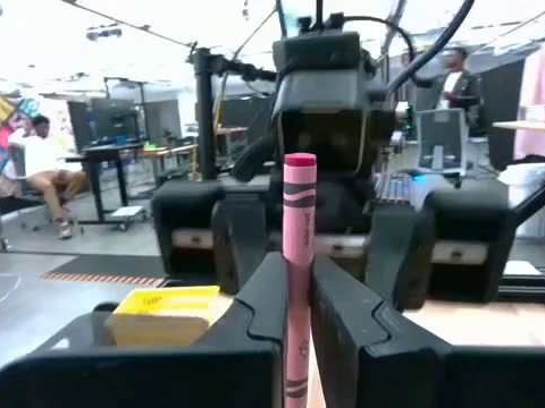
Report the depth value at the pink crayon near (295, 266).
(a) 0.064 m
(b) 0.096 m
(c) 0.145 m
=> b
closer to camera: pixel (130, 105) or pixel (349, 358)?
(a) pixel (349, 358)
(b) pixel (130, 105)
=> a
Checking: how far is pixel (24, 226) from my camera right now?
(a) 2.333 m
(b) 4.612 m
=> b
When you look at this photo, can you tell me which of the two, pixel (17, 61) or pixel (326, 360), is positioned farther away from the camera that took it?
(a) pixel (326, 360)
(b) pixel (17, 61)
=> b
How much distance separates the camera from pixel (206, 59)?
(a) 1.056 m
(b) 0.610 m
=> a
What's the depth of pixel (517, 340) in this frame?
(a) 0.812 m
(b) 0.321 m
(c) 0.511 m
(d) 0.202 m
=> c
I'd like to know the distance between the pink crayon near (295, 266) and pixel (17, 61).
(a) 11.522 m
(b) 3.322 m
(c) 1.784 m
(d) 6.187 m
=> d
